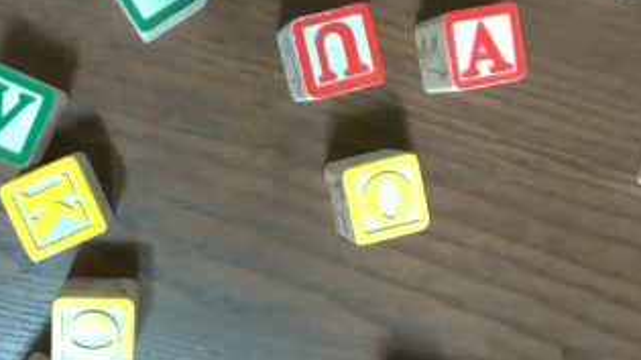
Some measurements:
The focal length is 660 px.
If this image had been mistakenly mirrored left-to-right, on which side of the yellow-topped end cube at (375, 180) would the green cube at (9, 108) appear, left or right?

right

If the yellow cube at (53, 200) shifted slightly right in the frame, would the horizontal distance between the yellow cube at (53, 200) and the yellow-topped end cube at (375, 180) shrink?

yes

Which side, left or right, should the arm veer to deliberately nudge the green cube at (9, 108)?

left

